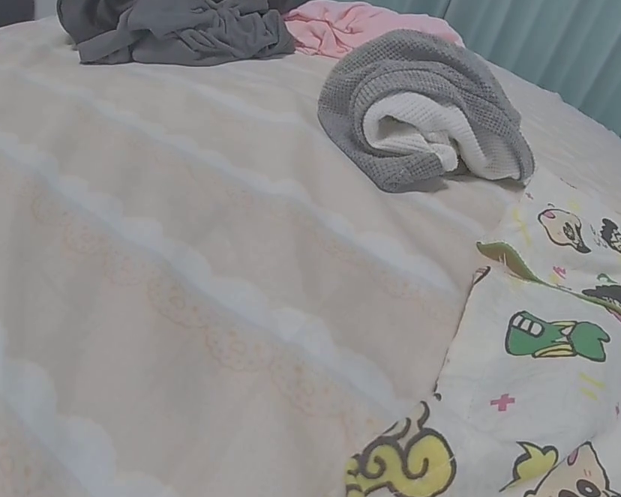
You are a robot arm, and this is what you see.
1. Looking at this photo, what's the depth of the surface at (x=595, y=321)?
(1) 28 centimeters
(2) 16 centimeters
(2) 16 centimeters
2. closest to cam between the surface at (x=103, y=121) and the surface at (x=183, y=456)?
(1) the surface at (x=183, y=456)
(2) the surface at (x=103, y=121)
(1) the surface at (x=183, y=456)
3. Who's farther from the camera here, the surface at (x=145, y=58) or the surface at (x=456, y=242)?
(1) the surface at (x=145, y=58)
(2) the surface at (x=456, y=242)
(1) the surface at (x=145, y=58)
4. The surface at (x=149, y=462) and the surface at (x=320, y=180): which one is nearer to the camera?
(1) the surface at (x=149, y=462)
(2) the surface at (x=320, y=180)
(1) the surface at (x=149, y=462)
